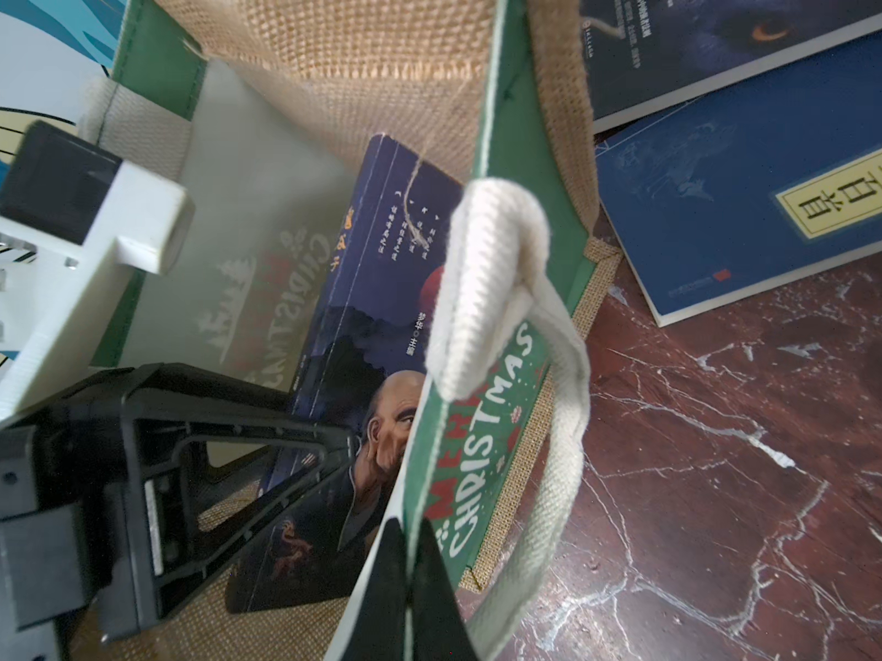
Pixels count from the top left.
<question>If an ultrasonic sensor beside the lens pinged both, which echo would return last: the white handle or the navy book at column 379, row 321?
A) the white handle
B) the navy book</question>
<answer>B</answer>
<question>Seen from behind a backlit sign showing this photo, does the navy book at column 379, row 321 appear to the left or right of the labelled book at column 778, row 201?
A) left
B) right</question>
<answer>B</answer>
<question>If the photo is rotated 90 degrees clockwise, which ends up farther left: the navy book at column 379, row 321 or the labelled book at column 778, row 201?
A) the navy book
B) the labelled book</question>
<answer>A</answer>
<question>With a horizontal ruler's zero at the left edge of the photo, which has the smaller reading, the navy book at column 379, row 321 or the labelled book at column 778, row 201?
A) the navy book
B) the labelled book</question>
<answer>A</answer>
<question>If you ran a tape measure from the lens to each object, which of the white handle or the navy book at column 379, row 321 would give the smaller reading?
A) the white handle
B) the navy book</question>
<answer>A</answer>
